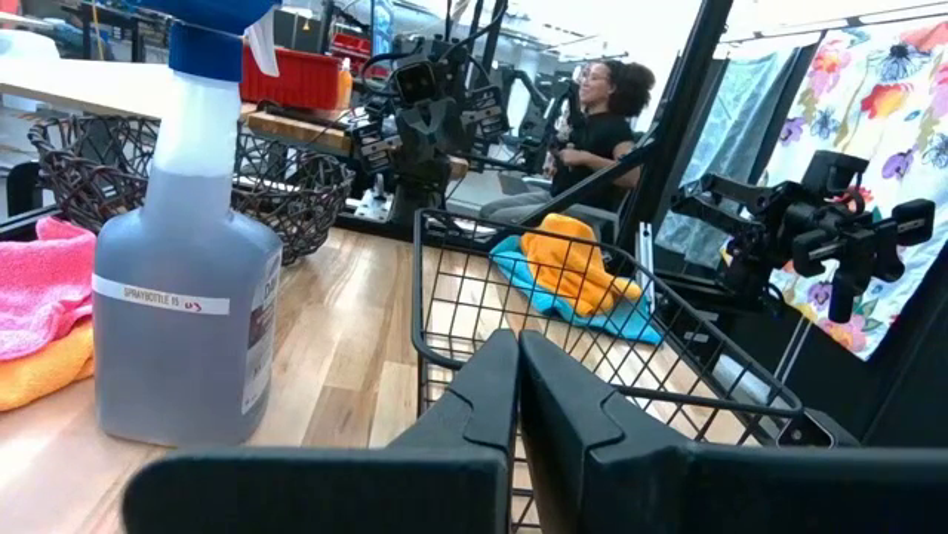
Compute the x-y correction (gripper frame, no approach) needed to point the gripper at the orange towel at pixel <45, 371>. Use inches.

The alignment correction needed for the orange towel at pixel <45, 371> in the tool frame is 11.3 inches left and 4.3 inches down.

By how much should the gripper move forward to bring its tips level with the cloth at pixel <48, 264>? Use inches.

10.0 inches forward.

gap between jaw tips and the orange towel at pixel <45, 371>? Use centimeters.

About 34.9 centimeters from the orange towel at pixel <45, 371>.

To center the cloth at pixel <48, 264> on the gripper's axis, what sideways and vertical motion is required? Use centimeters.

The sideways and vertical offset from the gripper's axis to the cloth at pixel <48, 264> is 34.8 centimeters left and 6.7 centimeters down.

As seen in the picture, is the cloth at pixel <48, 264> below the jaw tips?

No.

